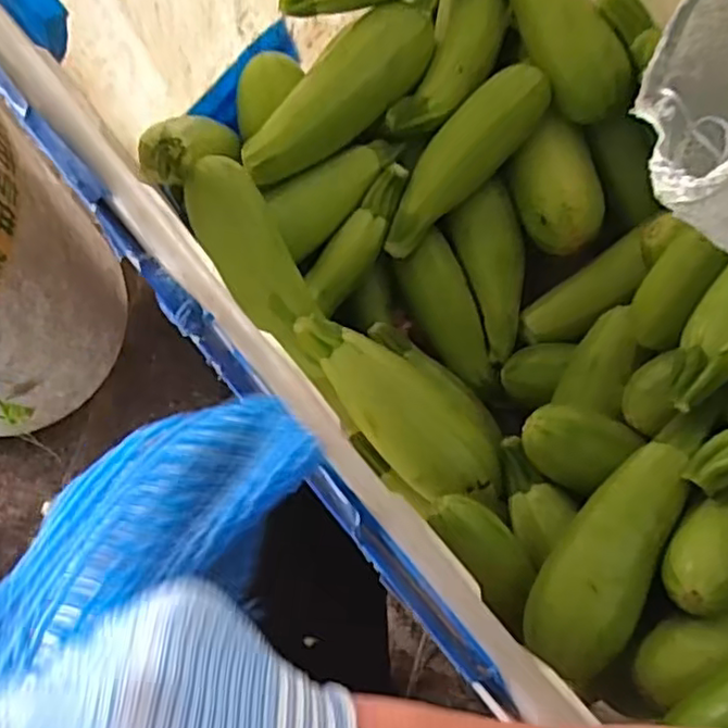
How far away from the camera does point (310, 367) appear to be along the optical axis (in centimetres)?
55.5

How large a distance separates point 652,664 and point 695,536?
83 mm

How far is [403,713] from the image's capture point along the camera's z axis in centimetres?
19.5

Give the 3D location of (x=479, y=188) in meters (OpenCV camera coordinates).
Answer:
(0.102, -0.154, 0.654)

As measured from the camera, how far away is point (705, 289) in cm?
49.8

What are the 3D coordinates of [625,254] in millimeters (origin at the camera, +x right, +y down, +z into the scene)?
(230, -93, 647)

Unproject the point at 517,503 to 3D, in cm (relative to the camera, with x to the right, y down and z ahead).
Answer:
(11.6, 10.7, 52.5)

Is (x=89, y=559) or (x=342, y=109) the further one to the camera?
(x=342, y=109)

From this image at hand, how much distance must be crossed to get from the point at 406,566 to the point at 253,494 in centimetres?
12.1

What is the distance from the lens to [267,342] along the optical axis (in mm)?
369

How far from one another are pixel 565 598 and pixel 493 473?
0.130 meters

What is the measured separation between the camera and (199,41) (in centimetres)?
60.2

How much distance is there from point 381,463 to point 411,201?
24.5 cm

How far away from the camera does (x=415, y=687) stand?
1.332ft

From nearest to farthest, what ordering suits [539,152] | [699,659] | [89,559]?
[89,559], [699,659], [539,152]

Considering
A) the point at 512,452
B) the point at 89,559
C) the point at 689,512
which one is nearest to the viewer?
the point at 89,559

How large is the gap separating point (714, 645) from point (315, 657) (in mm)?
235

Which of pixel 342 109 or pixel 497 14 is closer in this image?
pixel 342 109

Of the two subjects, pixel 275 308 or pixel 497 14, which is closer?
pixel 275 308

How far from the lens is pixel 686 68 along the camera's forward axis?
0.439 m

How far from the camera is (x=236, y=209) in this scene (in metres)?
0.548

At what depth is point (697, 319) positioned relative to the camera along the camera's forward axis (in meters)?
0.480

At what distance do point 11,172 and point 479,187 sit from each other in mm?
385
